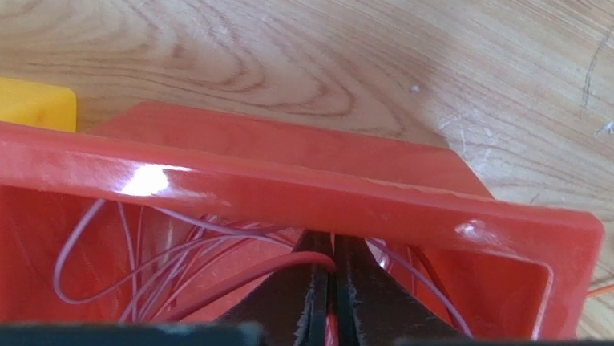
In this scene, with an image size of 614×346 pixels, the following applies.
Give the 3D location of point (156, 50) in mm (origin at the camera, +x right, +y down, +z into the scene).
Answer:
(-46, -38, 163)

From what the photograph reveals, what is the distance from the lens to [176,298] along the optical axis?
18.4 centimetres

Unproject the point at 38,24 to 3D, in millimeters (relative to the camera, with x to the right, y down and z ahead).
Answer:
(-82, -45, 162)

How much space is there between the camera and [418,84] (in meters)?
0.163

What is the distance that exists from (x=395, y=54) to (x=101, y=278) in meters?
0.108

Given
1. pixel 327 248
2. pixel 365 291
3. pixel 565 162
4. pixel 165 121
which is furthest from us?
pixel 565 162

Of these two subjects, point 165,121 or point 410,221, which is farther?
point 165,121

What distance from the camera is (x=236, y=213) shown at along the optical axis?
9.9 centimetres

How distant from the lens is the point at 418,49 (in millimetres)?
160

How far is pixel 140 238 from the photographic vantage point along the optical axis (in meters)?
0.172

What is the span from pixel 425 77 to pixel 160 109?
0.270ft

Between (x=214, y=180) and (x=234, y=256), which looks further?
(x=234, y=256)

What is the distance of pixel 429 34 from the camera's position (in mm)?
158

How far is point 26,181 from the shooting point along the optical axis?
0.310 ft

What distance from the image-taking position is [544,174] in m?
0.171

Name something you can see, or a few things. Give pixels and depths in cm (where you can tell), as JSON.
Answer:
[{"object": "red cable", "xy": [224, 289]}, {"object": "bin", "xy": [238, 176], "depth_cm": 9.6}]

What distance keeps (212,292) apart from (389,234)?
9.6 cm
